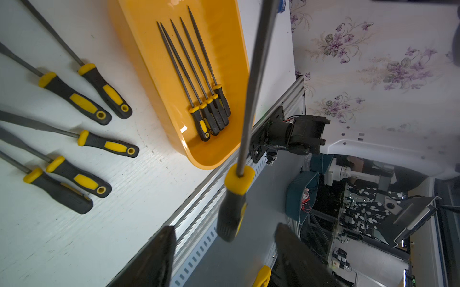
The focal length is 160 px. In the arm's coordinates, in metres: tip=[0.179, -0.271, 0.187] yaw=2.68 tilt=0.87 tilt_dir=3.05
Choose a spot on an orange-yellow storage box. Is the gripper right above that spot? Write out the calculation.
Orange-yellow storage box: at (149, 64)
Going straight down, the gripper lands at: (218, 226)
Error right in the image ≈ 0.011 m, ignoring height (the point only appears left of the landing spot because of the viewpoint)
Error up in the image ≈ 0.107 m
Image right, in the arm's axes = (cos(yaw), sin(yaw)) = (cos(2.68), sin(2.68)) = (-0.895, 0.445)
Image up, in the arm's axes = (-sin(yaw), cos(yaw)) = (-0.445, -0.895)
Move = error right × image right + error up × image up = 0.011 × (-0.895, 0.445) + 0.107 × (-0.445, -0.895) = (-0.057, -0.091) m
Goal = tip + move = (0.179, -0.271) + (-0.057, -0.091) = (0.122, -0.362) m
Length of the move = √((-0.057)² + (-0.091)²) = 0.107 m
Lined up (within 0.02 m)? 0.107 ≥ 0.02, so no
